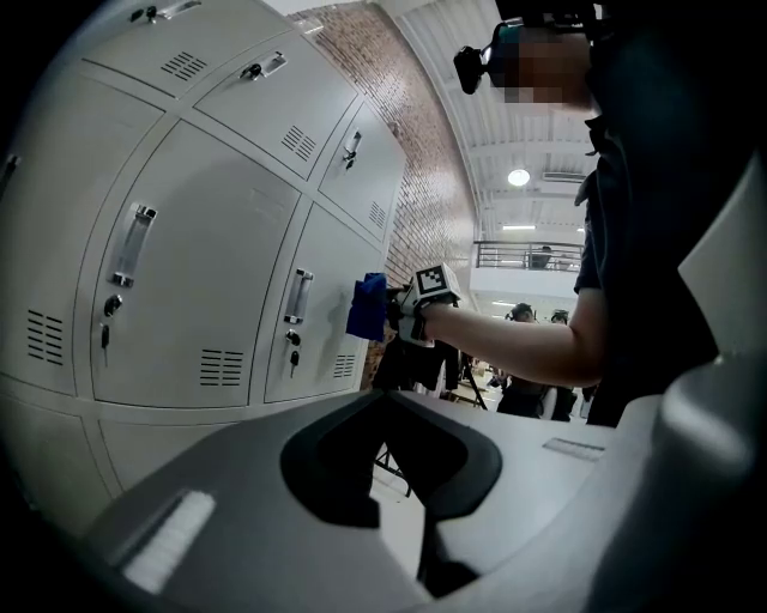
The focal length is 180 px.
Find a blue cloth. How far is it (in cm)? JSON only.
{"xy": [366, 305], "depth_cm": 41.8}
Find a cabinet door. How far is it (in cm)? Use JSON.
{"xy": [324, 301], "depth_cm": 39.2}
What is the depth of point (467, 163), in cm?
350.1
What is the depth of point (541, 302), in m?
3.73
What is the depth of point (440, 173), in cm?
226.4
